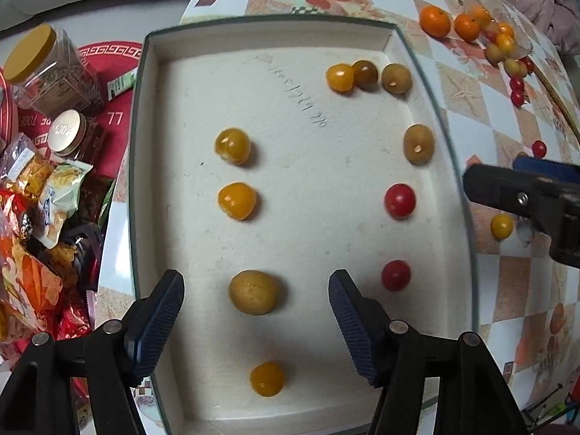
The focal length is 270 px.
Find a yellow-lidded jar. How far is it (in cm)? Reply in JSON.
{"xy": [46, 72], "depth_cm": 26.2}
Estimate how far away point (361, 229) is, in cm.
16.6
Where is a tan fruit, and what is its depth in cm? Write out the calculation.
Location: (252, 288)
Edges: (229, 290), (277, 295)
Apparent span = √((277 − 229)² + (295 − 290)²) = 48 px
Actual span ≈ 2.6 cm
Depth = focal length × actual span ÷ apparent span = 270 × 2.6 ÷ 48 = 14.6 cm
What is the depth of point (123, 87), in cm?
40.4
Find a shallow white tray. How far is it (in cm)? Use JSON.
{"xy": [329, 156], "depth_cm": 17.5}
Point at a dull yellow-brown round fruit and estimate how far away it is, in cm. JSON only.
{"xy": [396, 78], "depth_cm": 16.9}
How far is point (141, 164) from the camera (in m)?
0.15
